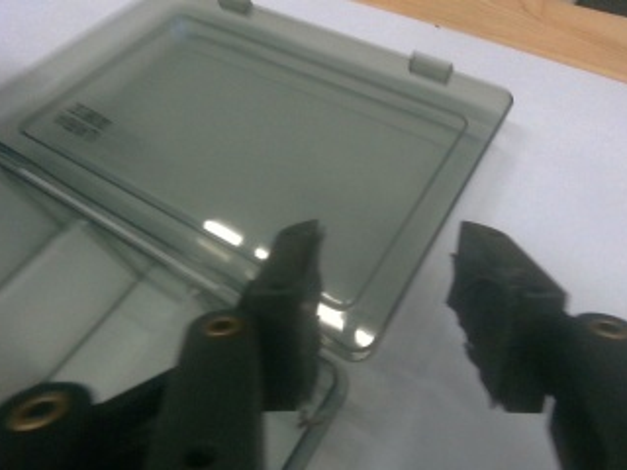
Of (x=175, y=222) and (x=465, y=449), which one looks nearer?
(x=465, y=449)

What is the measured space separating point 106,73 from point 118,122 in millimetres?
44

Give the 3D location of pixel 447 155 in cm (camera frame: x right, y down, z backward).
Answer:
(6.2, -3.6, -19.1)

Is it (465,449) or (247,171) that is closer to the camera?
(465,449)

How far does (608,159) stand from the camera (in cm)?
18.4

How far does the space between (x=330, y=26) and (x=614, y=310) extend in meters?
0.213

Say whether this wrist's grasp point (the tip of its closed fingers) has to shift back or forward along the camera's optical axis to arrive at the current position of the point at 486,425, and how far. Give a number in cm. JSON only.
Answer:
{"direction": "forward", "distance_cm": 2.3}

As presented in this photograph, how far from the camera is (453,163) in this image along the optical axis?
18.8 cm

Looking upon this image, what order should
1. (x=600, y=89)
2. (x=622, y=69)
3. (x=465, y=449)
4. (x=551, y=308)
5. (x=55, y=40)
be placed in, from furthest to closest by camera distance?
(x=55, y=40) > (x=622, y=69) > (x=600, y=89) > (x=465, y=449) > (x=551, y=308)

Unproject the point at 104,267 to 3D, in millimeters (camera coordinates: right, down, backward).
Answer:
(-74, 12, -158)

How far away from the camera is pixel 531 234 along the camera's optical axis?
0.168m

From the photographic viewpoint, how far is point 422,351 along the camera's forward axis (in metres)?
0.149

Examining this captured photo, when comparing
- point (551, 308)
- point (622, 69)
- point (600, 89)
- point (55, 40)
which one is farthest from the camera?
point (55, 40)

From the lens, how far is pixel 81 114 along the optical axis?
22.7 cm

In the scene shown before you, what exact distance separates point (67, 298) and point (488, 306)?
0.137 m

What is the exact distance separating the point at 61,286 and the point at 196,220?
2.26 inches

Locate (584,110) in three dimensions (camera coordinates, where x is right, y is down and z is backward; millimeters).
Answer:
(135, -62, -201)

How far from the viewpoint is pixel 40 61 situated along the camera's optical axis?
260 mm

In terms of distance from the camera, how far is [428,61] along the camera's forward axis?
0.230 metres

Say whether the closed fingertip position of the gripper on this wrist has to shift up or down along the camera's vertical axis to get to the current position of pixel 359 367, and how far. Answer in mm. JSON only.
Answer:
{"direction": "down", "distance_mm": 40}

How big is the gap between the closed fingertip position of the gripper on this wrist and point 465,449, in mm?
72

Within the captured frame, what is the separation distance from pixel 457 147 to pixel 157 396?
0.558 ft

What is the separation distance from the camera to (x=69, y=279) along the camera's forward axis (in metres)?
0.148

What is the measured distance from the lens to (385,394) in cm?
14.4

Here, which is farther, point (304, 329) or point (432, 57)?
point (432, 57)

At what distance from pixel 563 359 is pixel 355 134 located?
0.158 meters

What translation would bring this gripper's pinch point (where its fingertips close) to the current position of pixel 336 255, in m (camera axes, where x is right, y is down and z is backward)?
(-0.008, 0.002, -0.060)
